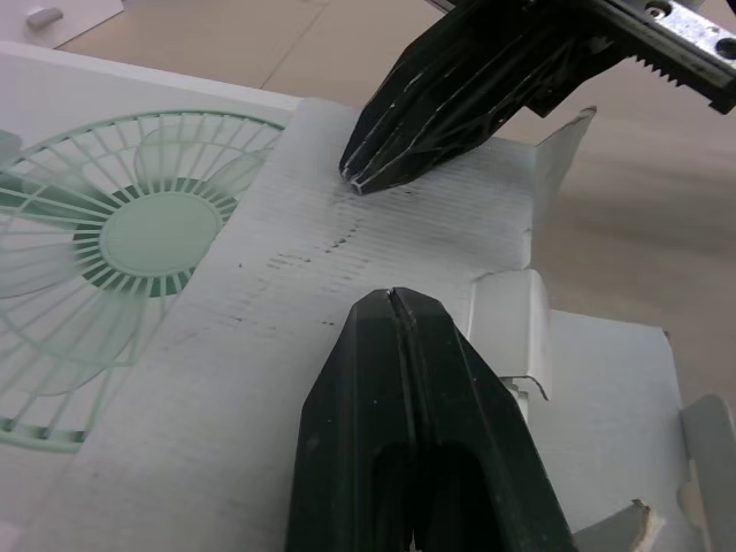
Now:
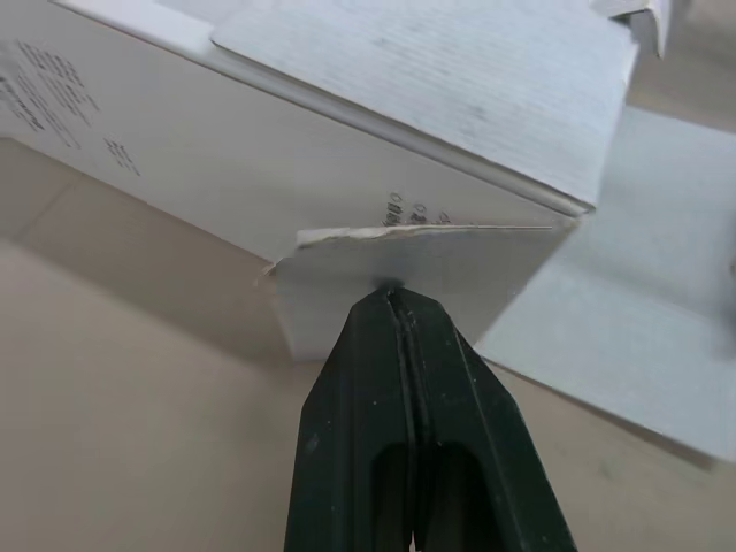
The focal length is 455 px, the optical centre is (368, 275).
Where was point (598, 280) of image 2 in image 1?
hidden
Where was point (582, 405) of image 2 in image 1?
out of view
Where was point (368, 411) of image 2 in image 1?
on the gripper
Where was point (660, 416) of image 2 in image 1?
out of view
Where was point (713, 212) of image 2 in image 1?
[649, 408]
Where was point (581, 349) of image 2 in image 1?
out of view
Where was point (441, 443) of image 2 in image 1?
on the gripper
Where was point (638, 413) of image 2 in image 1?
out of view
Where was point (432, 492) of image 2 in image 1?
on the gripper
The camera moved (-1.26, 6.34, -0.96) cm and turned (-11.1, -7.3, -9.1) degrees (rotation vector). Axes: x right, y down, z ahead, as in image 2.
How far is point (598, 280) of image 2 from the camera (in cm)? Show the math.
In image 1: hidden, so can't triangulate
Estimated depth ≈ 16.4 cm
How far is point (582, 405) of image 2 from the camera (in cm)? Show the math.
In image 1: out of view, so can't triangulate
Estimated depth ≈ 14.3 cm
